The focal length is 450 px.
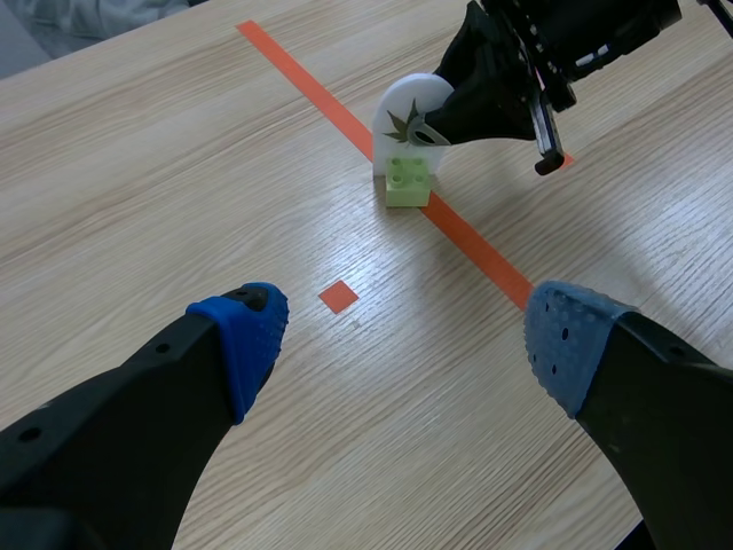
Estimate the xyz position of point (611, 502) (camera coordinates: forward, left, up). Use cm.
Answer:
(24.0, -12.9, -11.8)

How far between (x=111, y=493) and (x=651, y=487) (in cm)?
9.6

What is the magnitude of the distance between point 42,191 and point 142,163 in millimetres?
78

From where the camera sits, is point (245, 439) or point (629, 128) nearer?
point (245, 439)

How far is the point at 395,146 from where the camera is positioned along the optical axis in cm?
31.5

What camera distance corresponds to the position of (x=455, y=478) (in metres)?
0.247

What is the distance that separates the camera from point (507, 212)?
328mm

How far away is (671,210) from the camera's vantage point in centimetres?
32.5

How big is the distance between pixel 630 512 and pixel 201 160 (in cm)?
37.3

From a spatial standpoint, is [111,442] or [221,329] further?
[221,329]

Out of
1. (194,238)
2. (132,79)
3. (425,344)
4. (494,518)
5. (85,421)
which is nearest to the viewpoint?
(85,421)

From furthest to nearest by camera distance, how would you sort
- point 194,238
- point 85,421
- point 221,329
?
point 194,238
point 221,329
point 85,421

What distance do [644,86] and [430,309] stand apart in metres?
0.287

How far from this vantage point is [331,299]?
0.983 ft

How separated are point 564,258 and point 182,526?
286mm

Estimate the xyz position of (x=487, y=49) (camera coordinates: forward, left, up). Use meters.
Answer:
(0.241, -0.063, 0.126)

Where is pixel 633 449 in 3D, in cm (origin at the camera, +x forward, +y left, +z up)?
(8.9, -5.3, -3.3)

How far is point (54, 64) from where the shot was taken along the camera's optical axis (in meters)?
0.419

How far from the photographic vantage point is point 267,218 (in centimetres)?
33.2

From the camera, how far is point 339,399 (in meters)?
0.269

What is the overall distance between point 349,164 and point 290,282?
11.1 centimetres

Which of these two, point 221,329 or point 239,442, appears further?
point 239,442

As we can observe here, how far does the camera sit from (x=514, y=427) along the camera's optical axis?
0.259m
